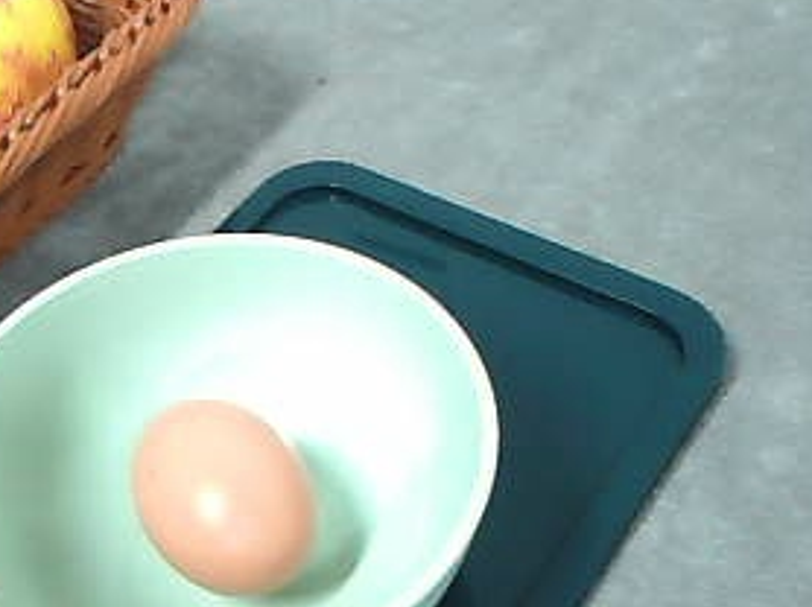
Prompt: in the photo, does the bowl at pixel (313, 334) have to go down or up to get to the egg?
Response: Down.

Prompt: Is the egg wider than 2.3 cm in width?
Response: Yes.

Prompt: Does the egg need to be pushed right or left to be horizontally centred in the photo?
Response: Right.

